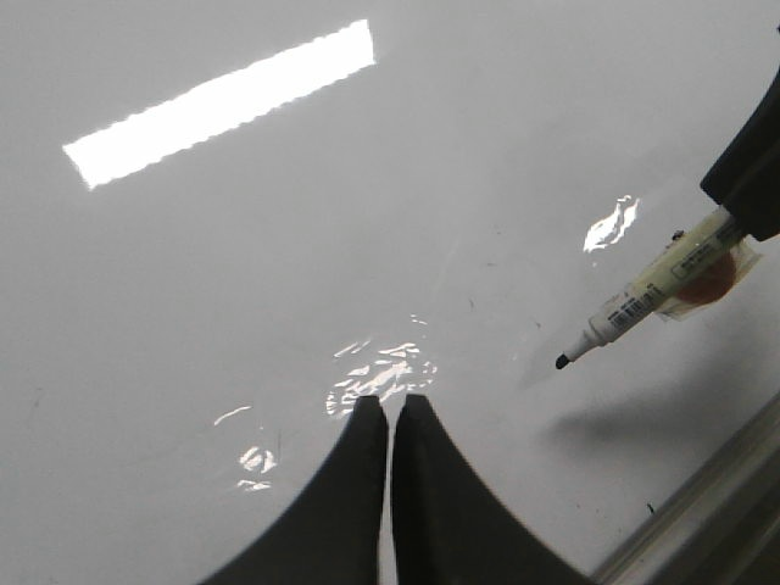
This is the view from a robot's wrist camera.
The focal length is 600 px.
**How far left/right must the TCP travel to sit in line with the slim white cylindrical marker pen at (697, 250)?**
Should be 11.9 cm right.

**Robot, how far forward along the tool axis is the slim white cylindrical marker pen at (697, 250) from your fingertips?**
About 12.0 cm along the axis.

